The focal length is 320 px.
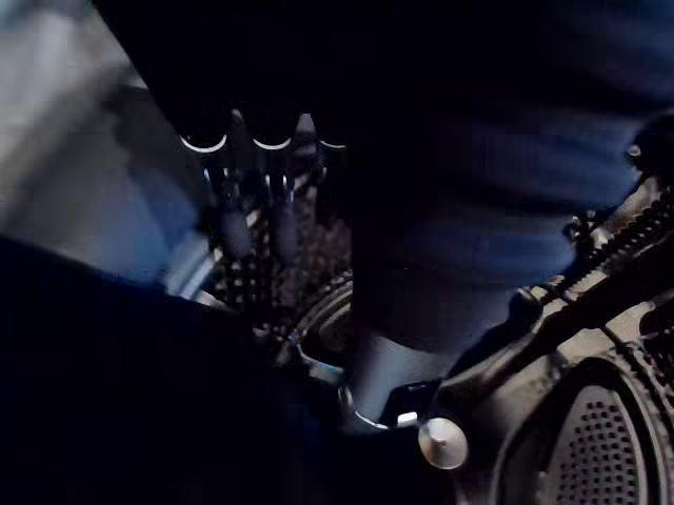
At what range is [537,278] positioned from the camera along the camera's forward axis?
8.3 cm

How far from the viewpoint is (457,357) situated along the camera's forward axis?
0.412 ft

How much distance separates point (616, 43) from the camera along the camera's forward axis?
37mm

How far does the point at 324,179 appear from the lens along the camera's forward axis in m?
0.115

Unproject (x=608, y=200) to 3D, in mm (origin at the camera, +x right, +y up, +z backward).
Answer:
(45, 11, -56)

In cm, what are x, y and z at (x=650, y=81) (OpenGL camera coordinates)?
(4.0, 2.4, -4.2)

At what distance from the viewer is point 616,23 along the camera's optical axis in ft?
0.122

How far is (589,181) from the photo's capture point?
52mm

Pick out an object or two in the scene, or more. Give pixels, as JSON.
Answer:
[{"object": "perforated drum wall", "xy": [263, 288]}]

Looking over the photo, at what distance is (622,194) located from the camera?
0.057m

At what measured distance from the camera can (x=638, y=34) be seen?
0.038 metres
